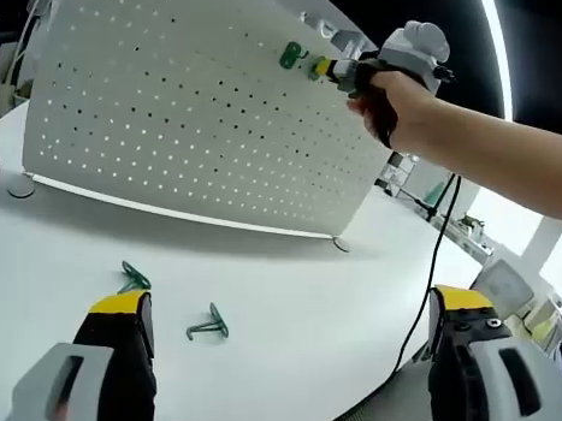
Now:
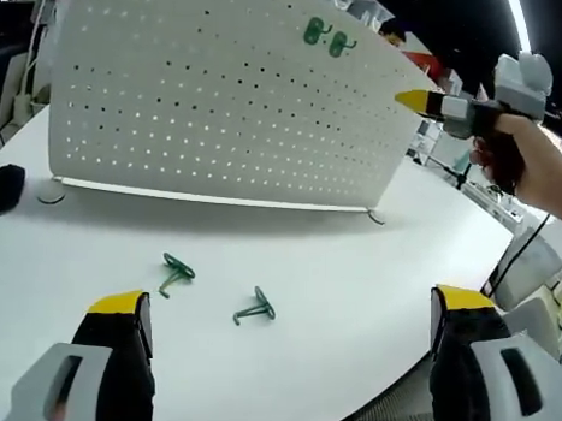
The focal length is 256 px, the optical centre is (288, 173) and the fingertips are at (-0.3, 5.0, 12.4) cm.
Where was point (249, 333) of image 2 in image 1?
[201, 350]
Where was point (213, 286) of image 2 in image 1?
[168, 299]
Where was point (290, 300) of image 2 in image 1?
[244, 320]
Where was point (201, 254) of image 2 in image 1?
[159, 266]
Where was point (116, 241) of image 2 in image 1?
[77, 244]
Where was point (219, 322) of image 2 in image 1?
[172, 336]
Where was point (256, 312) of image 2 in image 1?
[210, 328]
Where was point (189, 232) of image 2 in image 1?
[149, 244]
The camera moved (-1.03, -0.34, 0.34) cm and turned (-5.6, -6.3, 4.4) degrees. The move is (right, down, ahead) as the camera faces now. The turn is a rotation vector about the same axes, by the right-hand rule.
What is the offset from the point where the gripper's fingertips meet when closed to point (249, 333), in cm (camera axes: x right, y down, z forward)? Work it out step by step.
Match in image 1: (201, 350)
Lens distortion: too large to triangulate
Depth ~ 22.9 cm
Right of the camera ~ -4.1 cm
Down from the camera ~ 16.9 cm
Offset = (right, down, depth) - fingertips = (-4.1, 16.9, 22.9) - (-0.3, 5.0, 12.4) = (-3.8, 11.9, 10.5) cm
Between the fingers? no
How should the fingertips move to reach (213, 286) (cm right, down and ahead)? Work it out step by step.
Match in image 1: (168, 299)
Lens distortion: too large to triangulate
Depth ~ 26.8 cm
Right of the camera ~ -8.7 cm
Down from the camera ~ 13.2 cm
Offset = (right, down, depth) - fingertips = (-8.7, 13.2, 26.8) - (-0.3, 5.0, 12.4) = (-8.4, 8.2, 14.4) cm
Between the fingers? no
